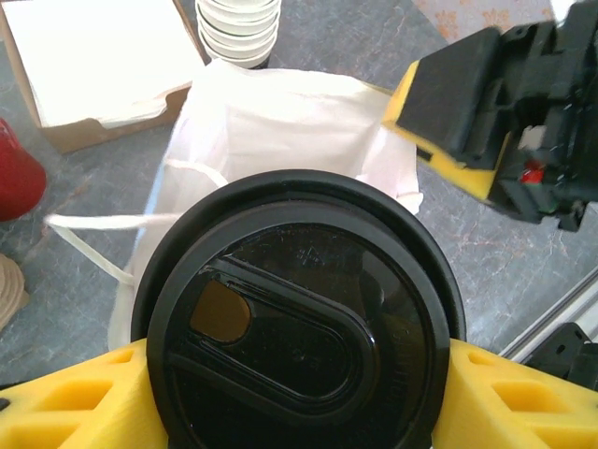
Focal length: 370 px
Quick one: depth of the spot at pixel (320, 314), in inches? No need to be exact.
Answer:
Somewhere near 3 inches.
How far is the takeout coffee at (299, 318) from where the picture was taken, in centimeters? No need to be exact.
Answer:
Close to 9 centimeters.
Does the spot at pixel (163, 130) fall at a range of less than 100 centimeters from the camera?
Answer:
yes
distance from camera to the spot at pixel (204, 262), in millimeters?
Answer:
Depth: 82 millimeters.
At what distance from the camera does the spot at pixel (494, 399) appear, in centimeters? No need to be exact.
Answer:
6 centimeters from the camera.
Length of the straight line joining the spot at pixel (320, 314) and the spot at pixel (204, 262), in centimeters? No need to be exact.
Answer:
About 3 centimeters apart.
